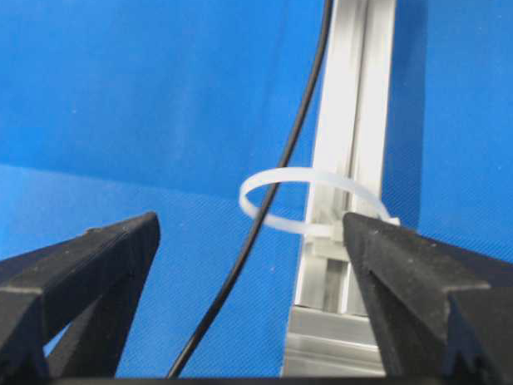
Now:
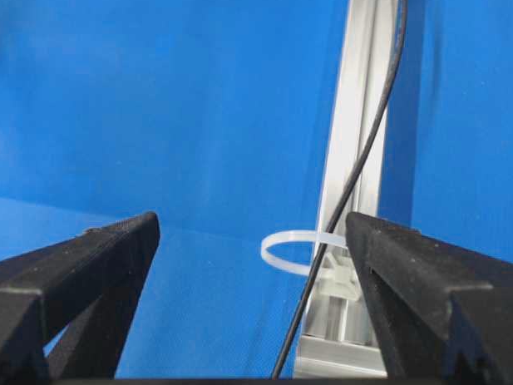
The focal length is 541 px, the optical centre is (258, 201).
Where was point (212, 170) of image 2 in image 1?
[185, 116]
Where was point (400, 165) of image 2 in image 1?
[407, 107]
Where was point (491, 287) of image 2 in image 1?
on the gripper
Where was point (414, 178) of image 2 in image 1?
[424, 121]
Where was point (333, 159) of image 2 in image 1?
[329, 95]
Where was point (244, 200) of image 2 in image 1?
[223, 151]
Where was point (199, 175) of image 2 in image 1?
[169, 122]
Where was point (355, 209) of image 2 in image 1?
[356, 154]
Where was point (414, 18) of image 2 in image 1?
out of view
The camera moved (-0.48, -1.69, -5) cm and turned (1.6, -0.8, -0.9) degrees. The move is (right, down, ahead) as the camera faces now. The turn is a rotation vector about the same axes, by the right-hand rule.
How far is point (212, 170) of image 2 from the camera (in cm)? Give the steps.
Match in image 1: (185, 116)
Lens distortion: small
Without the rotation = (185, 116) rotated by (-1.6, 0.8, 0.9) degrees = (194, 130)
Parallax in y = 130 − 170 = -40 px
Pixels from centre = 130 − 201 = -71 px
Depth = (focal length × move down − pixels from centre × move ahead) / parallax = (541 × (-1.69) − (-71) × (-5)) / (-40) = (-914.29 − 355) / (-40) = -1269.29 / (-40) = 31.7 cm
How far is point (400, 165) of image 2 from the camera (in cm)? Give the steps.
Match in image 1: (407, 107)
Lens distortion: small
Without the rotation = (407, 107) rotated by (-1.6, 0.8, 0.9) degrees = (416, 125)
Parallax in y = 125 − 165 = -40 px
Pixels from centre = 125 − 201 = -76 px
Depth = (focal length × move down − pixels from centre × move ahead) / parallax = (541 × (-1.69) − (-76) × (-5)) / (-40) = (-914.29 − 380) / (-40) = -1294.29 / (-40) = 32.4 cm
